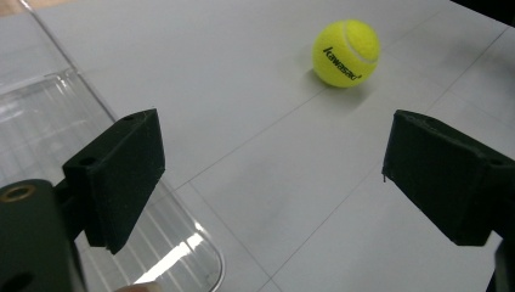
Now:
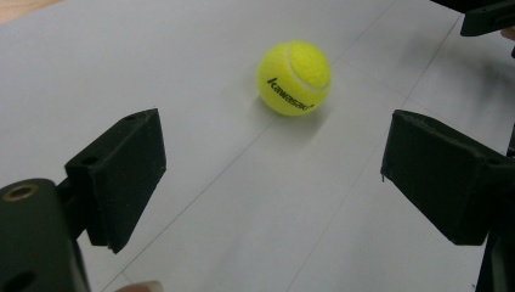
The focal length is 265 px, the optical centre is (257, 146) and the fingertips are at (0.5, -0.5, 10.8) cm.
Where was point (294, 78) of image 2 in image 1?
[348, 47]
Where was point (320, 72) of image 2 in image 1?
[371, 45]
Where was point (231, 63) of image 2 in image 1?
[287, 42]
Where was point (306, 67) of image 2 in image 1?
[359, 39]
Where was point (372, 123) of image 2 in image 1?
[411, 105]
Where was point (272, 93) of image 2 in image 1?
[326, 61]
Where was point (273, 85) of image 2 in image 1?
[328, 54]
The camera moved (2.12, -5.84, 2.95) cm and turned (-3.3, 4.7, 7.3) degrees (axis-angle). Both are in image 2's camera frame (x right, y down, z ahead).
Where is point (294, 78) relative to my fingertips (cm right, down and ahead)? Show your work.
Same point in image 1: (348, 47)
Lens distortion: small
Without the rotation = (348, 47) rotated by (3.3, -4.7, -7.3) degrees = (312, 22)
Disparity in y = 22 − 78 = -56 px
Pixels from centre = 22 − 146 = -124 px
Depth = (focal length × move down − pixels from centre × move ahead) / disparity = (265 × (-5.84) − (-124) × 2.95) / (-56) = (-1547.6 − (-365.8)) / (-56) = -1181.8 / (-56) = 21.1 cm
Right of the camera = (x − centre x) × depth / focal length = (294 − 257) × 21.1 / 265 = 2.9 cm
Down from the camera = (y − centre y) × depth / focal length = (78 − 146) × 21.1 / 265 = -5.4 cm
Offset = (right, down, depth) − fingertips = (2.9, -5.4, 21.1) − (0.5, -0.5, 10.8) = (2.4, -4.9, 10.3) cm
Between the fingers? no
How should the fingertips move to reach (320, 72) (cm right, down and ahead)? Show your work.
Same point in image 1: (371, 45)
Lens distortion: small
Without the rotation = (371, 45) rotated by (3.3, -4.7, -7.3) degrees = (334, 18)
Disparity in y = 18 − 72 = -54 px
Pixels from centre = 18 − 146 = -128 px
Depth = (focal length × move down − pixels from centre × move ahead) / disparity = (265 × (-5.84) − (-128) × 2.95) / (-54) = (-1547.6 − (-377.6)) / (-54) = -1170 / (-54) = 21.7 cm
Right of the camera = (x − centre x) × depth / focal length = (320 − 257) × 21.7 / 265 = 5.2 cm
Down from the camera = (y − centre y) × depth / focal length = (72 − 146) × 21.7 / 265 = -6.1 cm
Offset = (right, down, depth) − fingertips = (5.2, -6.1, 21.7) − (0.5, -0.5, 10.8) = (4.7, -5.6, 10.9) cm
Between the fingers? no
